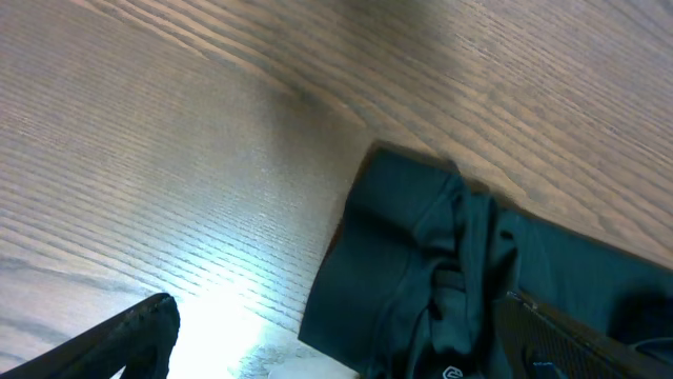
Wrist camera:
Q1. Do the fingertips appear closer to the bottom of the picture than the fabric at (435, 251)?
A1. yes

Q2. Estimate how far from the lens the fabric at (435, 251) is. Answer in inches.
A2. 11.2 inches

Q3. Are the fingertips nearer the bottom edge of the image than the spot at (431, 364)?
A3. no

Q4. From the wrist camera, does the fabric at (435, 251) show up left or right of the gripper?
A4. right

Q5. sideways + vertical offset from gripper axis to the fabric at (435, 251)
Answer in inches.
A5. 3.2 inches right; 3.9 inches down

